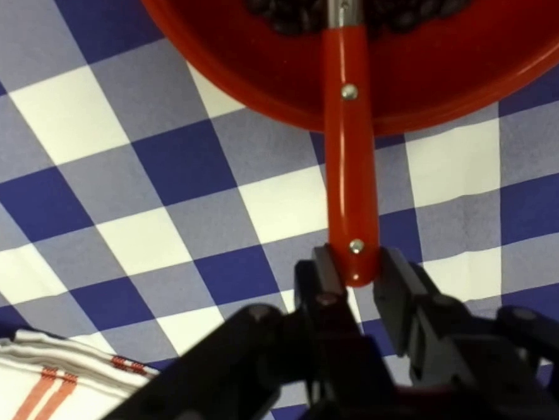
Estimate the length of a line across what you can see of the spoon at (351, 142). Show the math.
Physical size ≈ 1.7 cm
Opposite edges: (324, 144), (373, 142)
Size in pixels = √((373 - 324)² + (144 - 142)²) = 49 px
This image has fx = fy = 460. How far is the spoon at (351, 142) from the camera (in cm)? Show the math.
Depth = focal length × physical size / size in pixels = 460 × 1.7 / 49 = 16.0 cm
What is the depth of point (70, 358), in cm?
32.1
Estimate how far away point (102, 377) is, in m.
0.334
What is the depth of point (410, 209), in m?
0.251
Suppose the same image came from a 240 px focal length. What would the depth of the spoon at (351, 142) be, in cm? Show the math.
Depth = focal length × physical size / size in pixels = 240 × 1.7 / 49 = 8.3 cm
